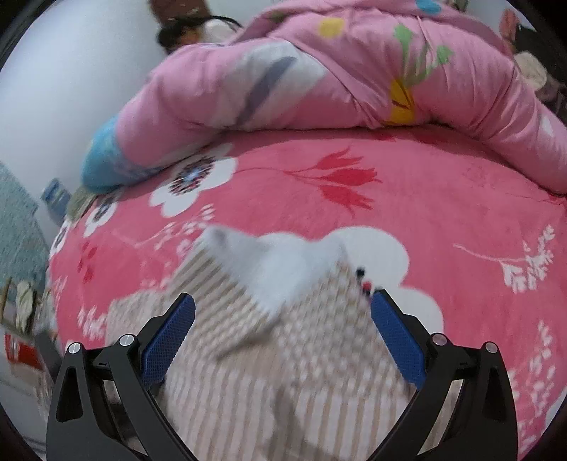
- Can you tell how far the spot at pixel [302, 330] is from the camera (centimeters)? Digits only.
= 18.1
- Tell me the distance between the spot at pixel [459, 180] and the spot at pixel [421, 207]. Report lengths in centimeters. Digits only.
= 9.6
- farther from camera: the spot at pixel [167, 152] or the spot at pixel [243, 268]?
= spot at pixel [167, 152]
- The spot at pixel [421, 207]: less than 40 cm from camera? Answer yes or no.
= yes
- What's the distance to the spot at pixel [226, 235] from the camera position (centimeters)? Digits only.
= 23.3
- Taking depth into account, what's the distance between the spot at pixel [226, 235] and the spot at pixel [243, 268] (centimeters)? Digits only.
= 4.1
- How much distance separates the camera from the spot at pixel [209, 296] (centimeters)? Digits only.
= 22.1
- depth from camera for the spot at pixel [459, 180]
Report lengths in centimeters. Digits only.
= 23.7
